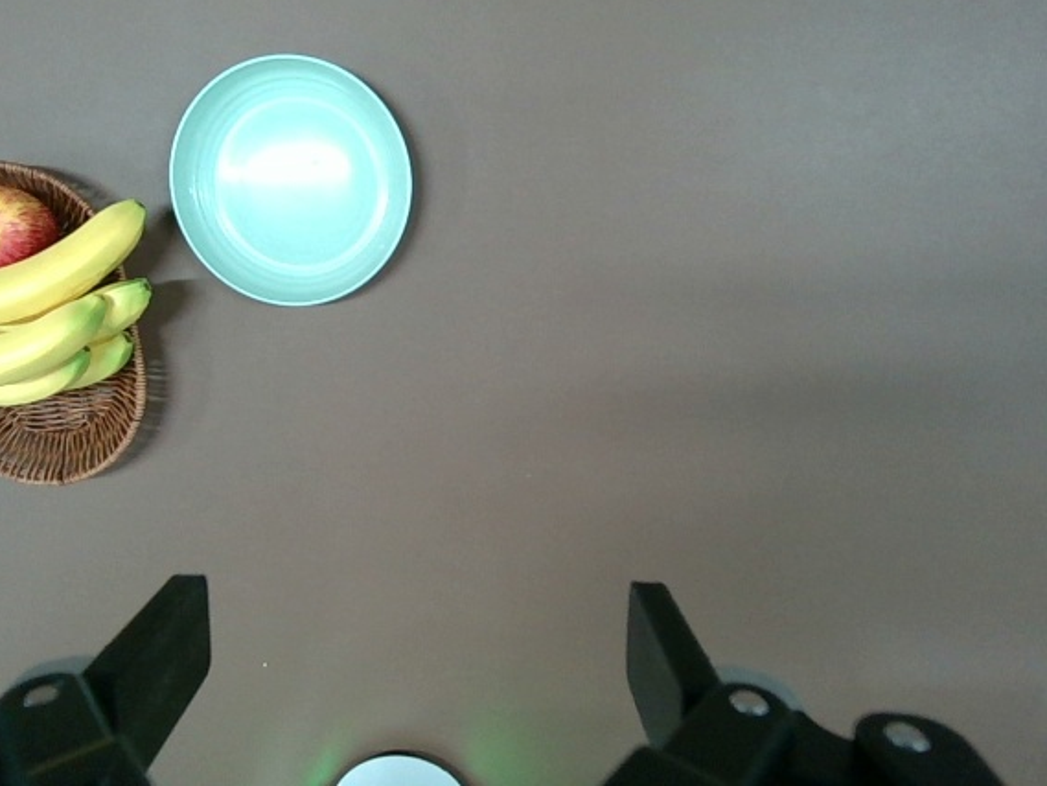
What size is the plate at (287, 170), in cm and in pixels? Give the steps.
Real span ≈ 19.7 cm
Edge pixels: (290, 56), (290, 304)
Span in the image = 304 - 56 = 248 px
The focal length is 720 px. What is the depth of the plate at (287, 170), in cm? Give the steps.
Distance from the camera = focal length * real span / span in the image = 720 * 19.7 / 248 = 57.2 cm
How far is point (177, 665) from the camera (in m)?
0.136
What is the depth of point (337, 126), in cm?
58.1
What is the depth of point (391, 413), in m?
0.638
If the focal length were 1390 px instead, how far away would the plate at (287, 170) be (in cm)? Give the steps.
Distance from the camera = focal length * real span / span in the image = 1390 * 19.7 / 248 = 110.4 cm
